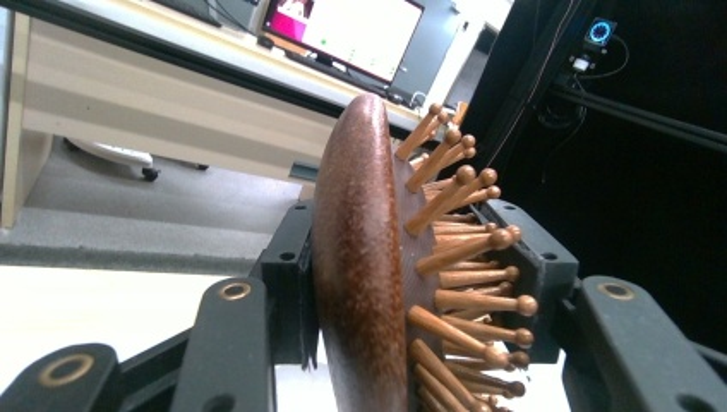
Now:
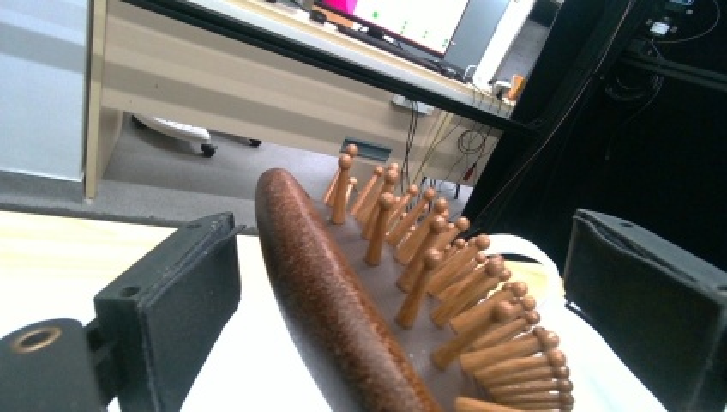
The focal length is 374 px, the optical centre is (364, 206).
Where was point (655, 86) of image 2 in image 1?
[580, 116]
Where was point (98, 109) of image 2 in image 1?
[19, 131]
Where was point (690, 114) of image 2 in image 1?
[610, 141]
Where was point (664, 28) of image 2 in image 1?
[584, 64]
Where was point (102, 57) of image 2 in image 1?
[23, 76]
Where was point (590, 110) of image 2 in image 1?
[526, 137]
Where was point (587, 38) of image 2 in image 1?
[519, 71]
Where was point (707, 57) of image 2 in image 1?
[620, 92]
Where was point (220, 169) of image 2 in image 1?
[163, 193]
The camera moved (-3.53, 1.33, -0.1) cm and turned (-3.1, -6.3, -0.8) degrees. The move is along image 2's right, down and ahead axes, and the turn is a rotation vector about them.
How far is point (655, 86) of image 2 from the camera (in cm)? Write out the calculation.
Match in image 1: (580, 116)
Lens distortion: small
Corrected for the turn = (580, 116) rotated by (3.1, 6.3, 0.8) degrees = (644, 90)
Parallax in x = 644 - 655 = -11 px
Pixels from centre = 644 - 364 = 280 px
Depth = (focal length × move right - pixels from centre × move ahead) / parallax = (374 × (-3.53) - 280 × (-0.1)) / (-11) = (-1320.22 - (-28)) / (-11) = -1292.22 / (-11) = 117.5 cm
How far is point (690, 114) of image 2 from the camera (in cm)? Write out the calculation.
Match in image 1: (610, 141)
Lens distortion: small
Corrected for the turn = (610, 141) rotated by (3.1, 6.3, 0.8) degrees = (678, 117)
Parallax in x = 678 - 690 = -12 px
Pixels from centre = 678 - 364 = 314 px
Depth = (focal length × move right - pixels from centre × move ahead) / parallax = (374 × (-3.53) - 314 × (-0.1)) / (-12) = (-1320.22 - (-31.4)) / (-12) = -1288.82 / (-12) = 107.4 cm
